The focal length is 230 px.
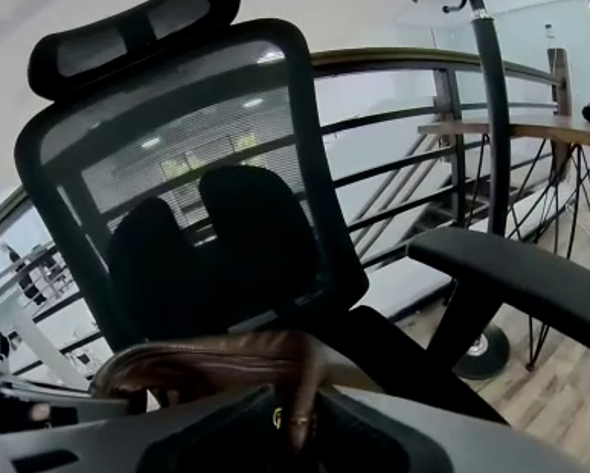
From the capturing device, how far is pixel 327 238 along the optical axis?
36.6cm

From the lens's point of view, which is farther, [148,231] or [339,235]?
[339,235]

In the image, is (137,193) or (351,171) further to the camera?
(351,171)

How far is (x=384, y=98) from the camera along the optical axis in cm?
74.6

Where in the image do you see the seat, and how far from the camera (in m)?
(406,350), 0.328 m

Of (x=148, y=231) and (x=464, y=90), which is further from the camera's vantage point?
(x=464, y=90)

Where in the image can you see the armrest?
[520, 279]

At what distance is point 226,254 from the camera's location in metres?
0.333

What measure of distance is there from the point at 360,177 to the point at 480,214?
2.663 feet

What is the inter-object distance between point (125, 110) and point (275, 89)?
0.763 ft

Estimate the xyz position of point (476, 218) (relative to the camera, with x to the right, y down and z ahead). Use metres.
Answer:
(0.964, -0.124, 1.059)

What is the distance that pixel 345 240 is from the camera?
0.372 meters

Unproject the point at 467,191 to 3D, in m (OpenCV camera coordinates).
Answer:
(0.805, -0.237, 0.950)

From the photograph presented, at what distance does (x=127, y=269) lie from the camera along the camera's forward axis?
29.5 centimetres

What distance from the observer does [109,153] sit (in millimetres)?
292

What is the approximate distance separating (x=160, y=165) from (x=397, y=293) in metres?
0.966

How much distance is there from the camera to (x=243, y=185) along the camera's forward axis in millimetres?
337

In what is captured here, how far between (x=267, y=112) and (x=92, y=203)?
30.1cm

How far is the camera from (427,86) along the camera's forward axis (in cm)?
77.5
